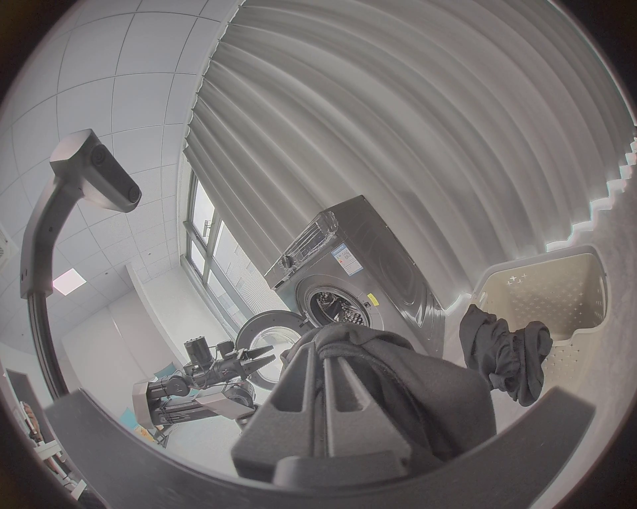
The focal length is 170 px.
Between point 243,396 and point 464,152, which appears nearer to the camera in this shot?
point 243,396

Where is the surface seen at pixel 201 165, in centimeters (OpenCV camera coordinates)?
(-126.6, -96.8, 151.3)

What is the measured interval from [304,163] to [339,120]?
33.4 cm

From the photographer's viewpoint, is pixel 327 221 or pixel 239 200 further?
pixel 239 200

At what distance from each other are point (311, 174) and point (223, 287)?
2.614 m

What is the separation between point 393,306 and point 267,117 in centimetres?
134.3

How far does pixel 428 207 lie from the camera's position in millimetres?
708

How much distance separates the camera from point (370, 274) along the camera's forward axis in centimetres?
55.9

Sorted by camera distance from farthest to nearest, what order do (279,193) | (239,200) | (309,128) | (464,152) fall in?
(239,200)
(279,193)
(309,128)
(464,152)

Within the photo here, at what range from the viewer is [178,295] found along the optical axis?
3.280 m

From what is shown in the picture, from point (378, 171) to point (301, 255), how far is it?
0.595 meters

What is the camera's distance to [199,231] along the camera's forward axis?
273.5 centimetres

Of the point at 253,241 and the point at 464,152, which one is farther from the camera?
the point at 253,241

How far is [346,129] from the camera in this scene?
771 millimetres

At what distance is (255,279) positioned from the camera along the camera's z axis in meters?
2.404

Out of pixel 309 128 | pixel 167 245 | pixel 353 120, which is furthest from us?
pixel 167 245

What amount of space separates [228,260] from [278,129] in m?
2.212

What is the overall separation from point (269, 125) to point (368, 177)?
768 mm

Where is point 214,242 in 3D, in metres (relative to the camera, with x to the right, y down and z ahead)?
(-1.690, -0.193, 2.536)

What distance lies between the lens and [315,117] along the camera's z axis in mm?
849

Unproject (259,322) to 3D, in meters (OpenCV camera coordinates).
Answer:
(-0.301, 0.349, 0.817)

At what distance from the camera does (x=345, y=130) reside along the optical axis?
2.551 ft

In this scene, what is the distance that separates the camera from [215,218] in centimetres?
222.8
